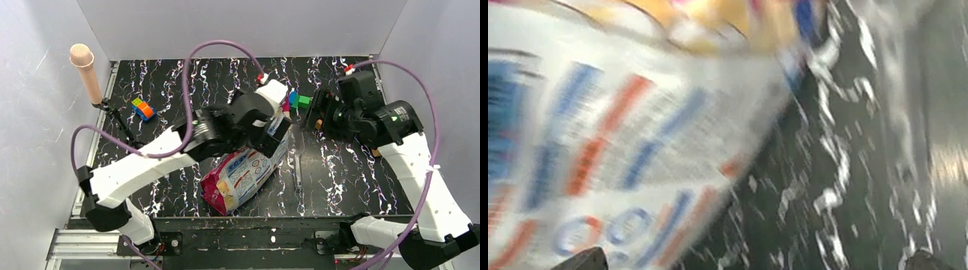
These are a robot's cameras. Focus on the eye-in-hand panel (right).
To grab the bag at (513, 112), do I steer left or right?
left
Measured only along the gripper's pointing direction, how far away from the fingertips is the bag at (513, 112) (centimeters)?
6.4
